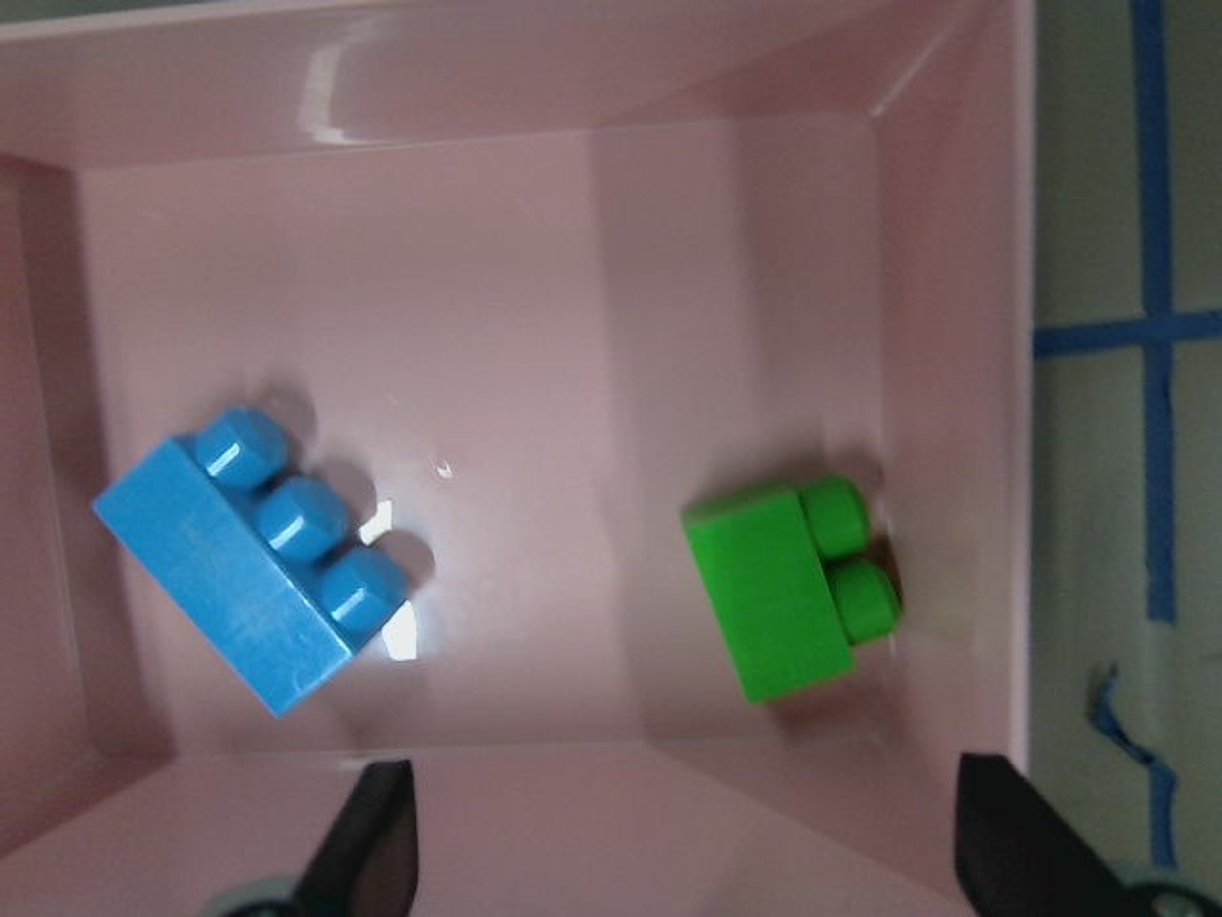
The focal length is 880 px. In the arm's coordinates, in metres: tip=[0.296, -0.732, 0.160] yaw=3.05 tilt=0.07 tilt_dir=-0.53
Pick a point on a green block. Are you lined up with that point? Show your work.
Green block: pixel (791, 612)
Spot straight below the gripper: (680, 594)
Offset right in the image ≈ 0.036 m
Offset up in the image ≈ 0.001 m
Image right, in the arm's axes = (cos(yaw), sin(yaw)) = (cos(3.05), sin(3.05)) = (-0.996, 0.091)
Image up, in the arm's axes = (-sin(yaw), cos(yaw)) = (-0.091, -0.996)
Move = offset right × image right + offset up × image up = 0.036 × (-0.996, 0.091) + 0.001 × (-0.091, -0.996) = (-0.036, 0.002) m
Goal = tip + move = (0.296, -0.732) + (-0.036, 0.002) = (0.260, -0.730) m
Distance to move = √((-0.036)² + 0.002²) = 0.036 m
Lined up (within 0.02 m)? 0.036 ≥ 0.02, so no
